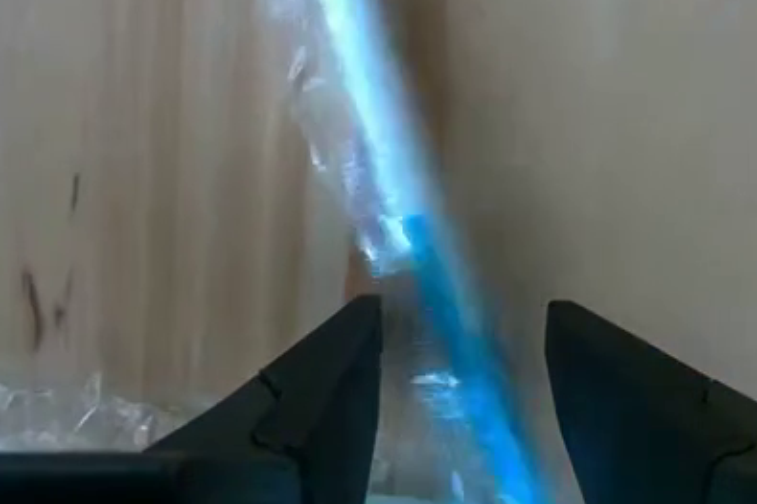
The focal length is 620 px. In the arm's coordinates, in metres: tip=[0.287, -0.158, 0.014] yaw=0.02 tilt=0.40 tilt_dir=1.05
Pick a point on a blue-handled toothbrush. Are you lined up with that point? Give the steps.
Blue-handled toothbrush: at (399, 223)
Going straight down, the gripper lands at: (460, 334)
Gap right in the picture ≈ -0.012 m
Gap up in the picture ≈ 0.020 m
Picture right, in the arm's axes = (cos(yaw), sin(yaw)) = (cos(0.02), sin(0.02)) = (1.000, 0.020)
Picture up, in the arm's axes = (-sin(yaw), cos(yaw)) = (-0.020, 1.000)
Move = gap right × picture right + gap up × picture up = -0.012 × (1.000, 0.020) + 0.020 × (-0.020, 1.000) = (-0.012, 0.020) m
Target = tip + move = (0.287, -0.158) + (-0.012, 0.020) = (0.275, -0.138) m
Length of the move = √((-0.012)² + 0.020²) = 0.023 m
Lined up (within 0.02 m)? 0.023 ≥ 0.02, so no
